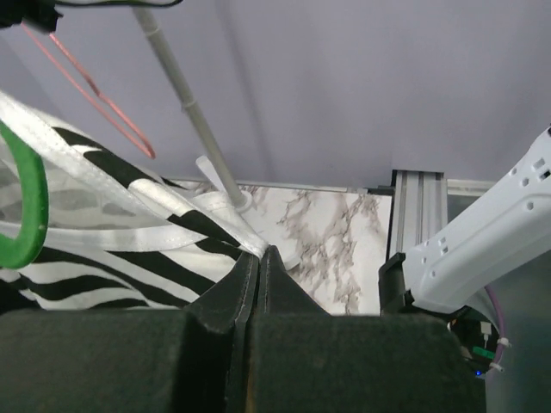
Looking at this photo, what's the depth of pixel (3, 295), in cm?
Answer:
43.6 centimeters
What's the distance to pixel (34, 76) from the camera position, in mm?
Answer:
721 millimeters
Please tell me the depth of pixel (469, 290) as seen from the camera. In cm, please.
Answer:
32.0 centimeters
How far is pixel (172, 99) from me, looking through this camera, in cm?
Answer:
67.4 centimeters
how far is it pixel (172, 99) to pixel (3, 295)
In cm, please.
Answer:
43.6 centimeters
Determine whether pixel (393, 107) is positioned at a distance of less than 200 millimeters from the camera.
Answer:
no
